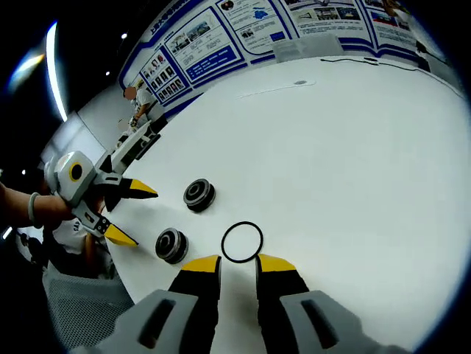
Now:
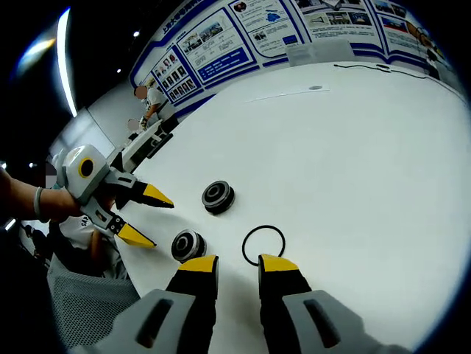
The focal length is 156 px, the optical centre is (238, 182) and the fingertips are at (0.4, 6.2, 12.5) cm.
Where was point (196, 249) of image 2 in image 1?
[178, 247]
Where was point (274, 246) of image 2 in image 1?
[252, 242]
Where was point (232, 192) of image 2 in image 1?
[212, 190]
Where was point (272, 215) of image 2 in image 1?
[254, 212]
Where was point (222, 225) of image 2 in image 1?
[203, 222]
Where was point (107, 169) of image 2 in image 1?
[95, 172]
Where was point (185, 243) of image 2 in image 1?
[168, 241]
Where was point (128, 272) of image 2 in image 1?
[118, 271]
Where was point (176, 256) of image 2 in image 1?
[159, 254]
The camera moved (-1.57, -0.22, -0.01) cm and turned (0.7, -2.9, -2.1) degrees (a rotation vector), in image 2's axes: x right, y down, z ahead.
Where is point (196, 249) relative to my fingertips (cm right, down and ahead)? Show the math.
Same point in image 1: (178, 247)
Lens distortion: too large to triangulate
Depth by eye ≈ 15.4 cm
Right of the camera ≈ -4.5 cm
Down from the camera ≈ 7.3 cm
Offset = (right, down, depth) − fingertips = (-4.5, 7.3, 15.4) − (0.4, 6.2, 12.5) = (-4.9, 1.1, 2.9) cm
Would the fingertips close on that exact spot? no
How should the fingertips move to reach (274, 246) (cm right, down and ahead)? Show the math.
Same point in image 1: (252, 242)
Lens distortion: too large to triangulate
Depth by eye ≈ 13.6 cm
Right of the camera ≈ 3.4 cm
Down from the camera ≈ 6.1 cm
Offset = (right, down, depth) − fingertips = (3.4, 6.1, 13.6) − (0.4, 6.2, 12.5) = (3.0, -0.1, 1.1) cm
Would the fingertips close on that exact spot? maybe
